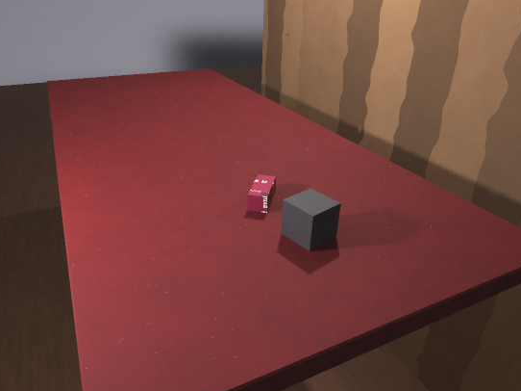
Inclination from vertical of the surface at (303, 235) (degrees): 0
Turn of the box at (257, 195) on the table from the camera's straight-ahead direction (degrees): 11
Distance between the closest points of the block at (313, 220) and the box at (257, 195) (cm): 5
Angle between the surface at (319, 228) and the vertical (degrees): 0
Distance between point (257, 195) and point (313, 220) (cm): 12
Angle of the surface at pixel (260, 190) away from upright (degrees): 90
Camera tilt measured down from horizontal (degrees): 29
